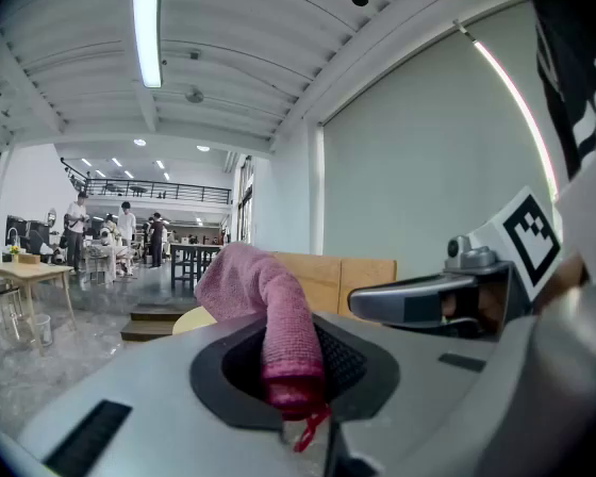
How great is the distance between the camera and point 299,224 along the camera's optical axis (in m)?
1.784

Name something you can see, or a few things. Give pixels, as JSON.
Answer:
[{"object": "cloth", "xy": [270, 313]}]

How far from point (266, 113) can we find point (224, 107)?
1.979ft

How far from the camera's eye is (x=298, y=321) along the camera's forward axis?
3.10 inches

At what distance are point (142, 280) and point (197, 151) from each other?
4586 millimetres

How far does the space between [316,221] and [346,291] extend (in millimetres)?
780

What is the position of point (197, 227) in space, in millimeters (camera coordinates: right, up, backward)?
(-3227, 332, -4585)

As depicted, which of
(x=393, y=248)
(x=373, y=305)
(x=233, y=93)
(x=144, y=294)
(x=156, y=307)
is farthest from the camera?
(x=144, y=294)

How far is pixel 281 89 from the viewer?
1.486 metres

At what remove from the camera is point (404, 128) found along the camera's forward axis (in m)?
0.948

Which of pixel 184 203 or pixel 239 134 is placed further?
pixel 184 203

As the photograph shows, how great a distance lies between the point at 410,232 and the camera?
98.5 centimetres

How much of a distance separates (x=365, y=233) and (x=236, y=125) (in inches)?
95.71

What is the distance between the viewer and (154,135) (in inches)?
61.92

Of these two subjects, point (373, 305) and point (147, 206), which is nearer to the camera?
point (373, 305)

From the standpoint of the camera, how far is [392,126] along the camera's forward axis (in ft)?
3.382

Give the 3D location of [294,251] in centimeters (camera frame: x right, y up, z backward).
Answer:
(-4.2, -15.5, -185.2)

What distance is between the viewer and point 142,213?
3.982 m
